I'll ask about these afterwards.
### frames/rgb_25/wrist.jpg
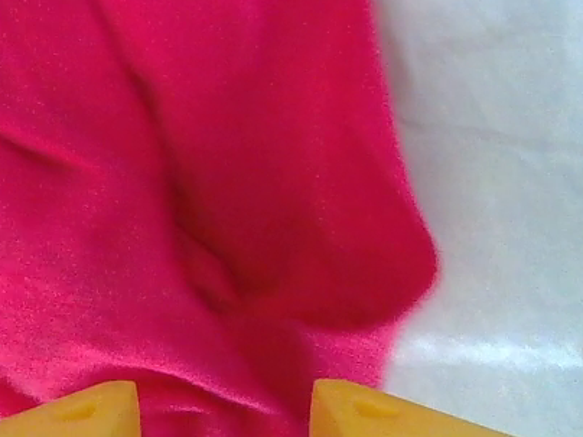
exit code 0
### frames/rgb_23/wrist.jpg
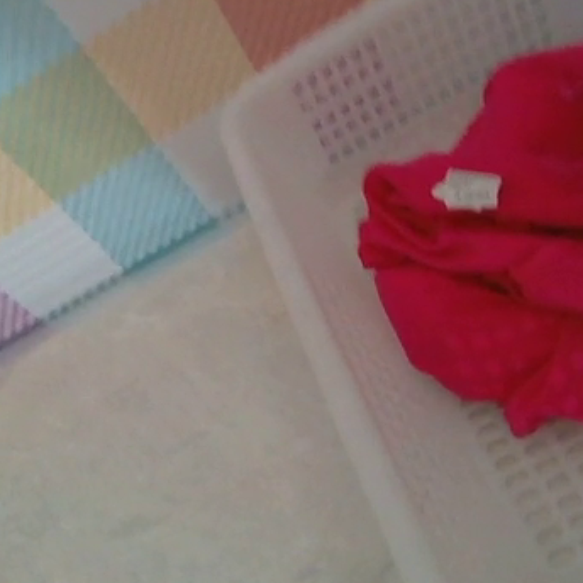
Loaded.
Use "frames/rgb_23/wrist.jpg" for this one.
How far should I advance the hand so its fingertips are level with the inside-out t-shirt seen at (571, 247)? About 18.6 centimeters
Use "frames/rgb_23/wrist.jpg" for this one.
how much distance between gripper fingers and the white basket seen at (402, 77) About 38.9 centimeters
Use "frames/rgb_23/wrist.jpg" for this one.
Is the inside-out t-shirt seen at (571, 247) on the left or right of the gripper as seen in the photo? Right
